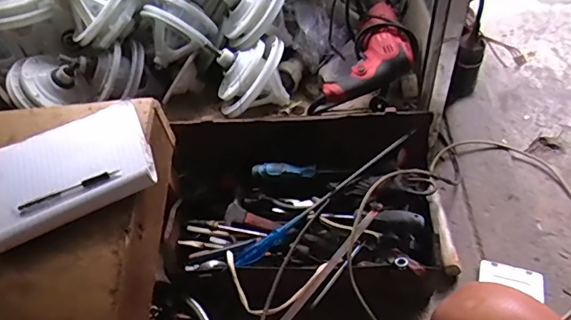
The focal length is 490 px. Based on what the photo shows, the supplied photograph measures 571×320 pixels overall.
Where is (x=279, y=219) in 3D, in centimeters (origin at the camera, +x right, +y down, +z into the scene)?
(-1.0, 10.6, 85.4)

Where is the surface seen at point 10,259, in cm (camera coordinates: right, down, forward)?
(-34.7, 12.6, 62.2)

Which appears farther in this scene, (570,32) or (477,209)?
(570,32)

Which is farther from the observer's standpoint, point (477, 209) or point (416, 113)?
point (477, 209)

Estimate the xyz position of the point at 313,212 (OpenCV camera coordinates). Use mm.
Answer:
(49, 90, 832)

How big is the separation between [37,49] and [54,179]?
413 millimetres

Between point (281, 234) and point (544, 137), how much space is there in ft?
2.117

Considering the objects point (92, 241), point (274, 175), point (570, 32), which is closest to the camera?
point (92, 241)

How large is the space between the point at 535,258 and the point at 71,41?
944mm

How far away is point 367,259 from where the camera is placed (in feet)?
2.625

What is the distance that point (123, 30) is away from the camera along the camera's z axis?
0.941m

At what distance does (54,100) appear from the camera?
89.5cm

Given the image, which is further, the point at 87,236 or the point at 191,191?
the point at 191,191

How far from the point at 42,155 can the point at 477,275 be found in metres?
0.746

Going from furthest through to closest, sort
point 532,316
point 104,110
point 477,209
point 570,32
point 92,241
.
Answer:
point 570,32 > point 477,209 > point 104,110 > point 92,241 > point 532,316

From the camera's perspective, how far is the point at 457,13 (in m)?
0.678

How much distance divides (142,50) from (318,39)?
33.1cm

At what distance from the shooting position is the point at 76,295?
1.915ft

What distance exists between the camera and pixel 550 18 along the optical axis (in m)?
1.287

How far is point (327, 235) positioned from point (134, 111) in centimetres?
37.2

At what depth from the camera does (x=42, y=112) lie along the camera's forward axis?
77.9 cm

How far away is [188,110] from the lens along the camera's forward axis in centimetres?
96.0

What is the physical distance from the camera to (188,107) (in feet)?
3.146
